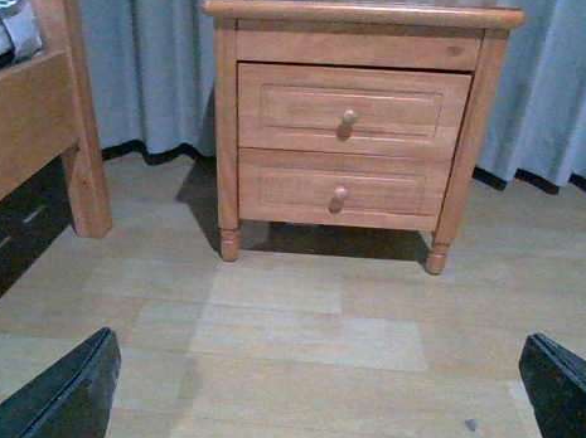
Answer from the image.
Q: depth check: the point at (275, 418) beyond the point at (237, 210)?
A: no
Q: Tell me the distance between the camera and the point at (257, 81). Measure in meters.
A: 0.827 meters
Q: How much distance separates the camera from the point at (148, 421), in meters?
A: 0.655 meters
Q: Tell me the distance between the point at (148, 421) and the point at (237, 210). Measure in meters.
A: 0.406 meters
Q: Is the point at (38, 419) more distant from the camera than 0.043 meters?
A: yes
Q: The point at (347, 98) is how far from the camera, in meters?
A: 0.829 meters
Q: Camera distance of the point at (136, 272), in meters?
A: 0.962 meters
